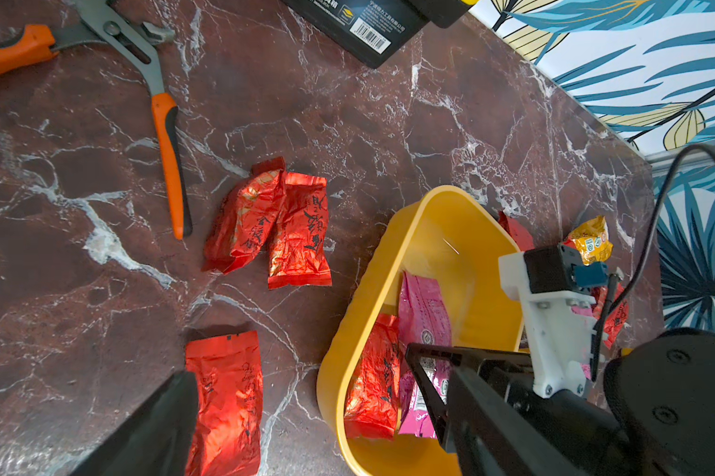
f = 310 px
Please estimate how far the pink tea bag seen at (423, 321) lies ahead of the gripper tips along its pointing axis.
15.9 cm.
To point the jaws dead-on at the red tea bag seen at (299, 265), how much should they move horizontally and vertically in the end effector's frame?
Left: 1.9 cm and down: 7.3 cm.
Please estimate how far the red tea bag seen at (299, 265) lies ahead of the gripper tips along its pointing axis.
15.1 cm.
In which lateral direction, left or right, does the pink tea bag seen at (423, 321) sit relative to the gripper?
Right.
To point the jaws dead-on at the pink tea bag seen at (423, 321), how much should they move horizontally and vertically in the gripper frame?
Right: 9.8 cm and down: 14.1 cm.
